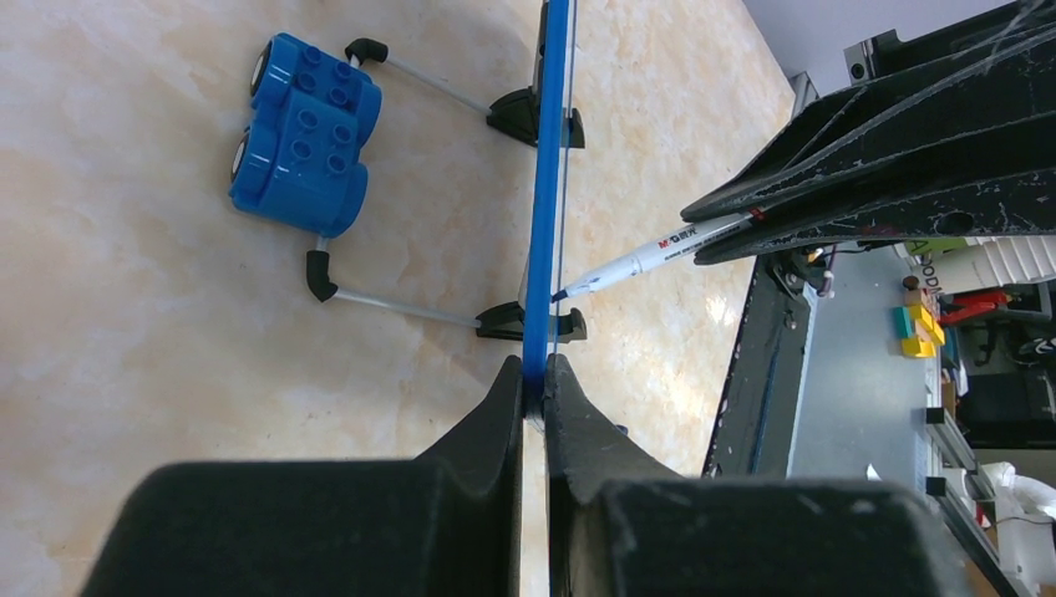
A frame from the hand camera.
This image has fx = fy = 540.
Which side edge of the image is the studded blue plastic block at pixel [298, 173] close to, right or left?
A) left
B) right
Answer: A)
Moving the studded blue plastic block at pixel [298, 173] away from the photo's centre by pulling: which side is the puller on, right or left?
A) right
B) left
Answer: B)
